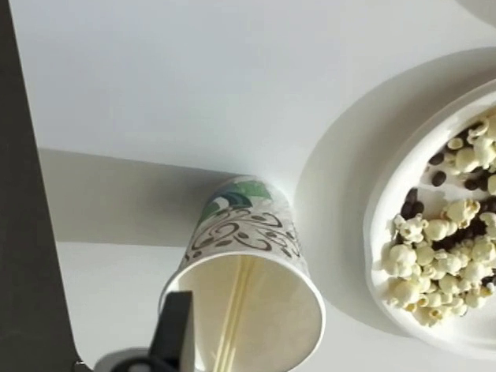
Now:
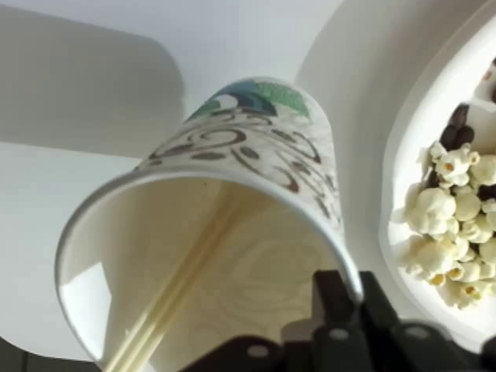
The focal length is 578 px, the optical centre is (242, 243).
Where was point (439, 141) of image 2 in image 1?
[400, 214]
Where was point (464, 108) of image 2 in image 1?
[414, 190]
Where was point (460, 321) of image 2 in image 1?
[433, 336]
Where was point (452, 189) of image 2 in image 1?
[412, 244]
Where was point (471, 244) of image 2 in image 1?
[432, 280]
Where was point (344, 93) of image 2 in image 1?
[333, 186]
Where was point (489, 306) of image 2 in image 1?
[451, 323]
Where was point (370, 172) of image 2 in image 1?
[355, 235]
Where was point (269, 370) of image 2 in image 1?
on the gripper
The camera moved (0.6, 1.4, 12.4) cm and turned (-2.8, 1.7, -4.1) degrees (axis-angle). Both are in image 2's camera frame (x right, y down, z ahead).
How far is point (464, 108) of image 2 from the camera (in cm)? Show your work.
Same point in image 1: (414, 190)
Lens distortion: small
With the camera's turn undone = (414, 190) rotated by (2.8, -1.7, 4.1) degrees = (401, 174)
Shift in y = 174 − 108 = 66 px
Pixels from centre = 174 − 243 = -69 px
Depth = (focal length × move down − pixels from centre × move ahead) ÷ shift = (578 × 1.4 − (-69) × 12.4) ÷ 66 = (809.2 − (-855.6)) ÷ 66 = 1664.8 ÷ 66 = 25.2 cm
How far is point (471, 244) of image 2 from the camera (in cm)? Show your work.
Same point in image 1: (432, 280)
Lens distortion: small
With the camera's turn undone = (432, 280) rotated by (2.8, -1.7, 4.1) degrees = (411, 264)
Shift in x = 411 − 471 = -60 px
Pixels from centre = 411 − 242 = 169 px
Depth = (focal length × move right − pixels from centre × move ahead) ÷ shift = (578 × 0.6 − 169 × 12.4) ÷ (-60) = (346.8 − 2095.6) ÷ (-60) = -1748.8 ÷ (-60) = 29.1 cm
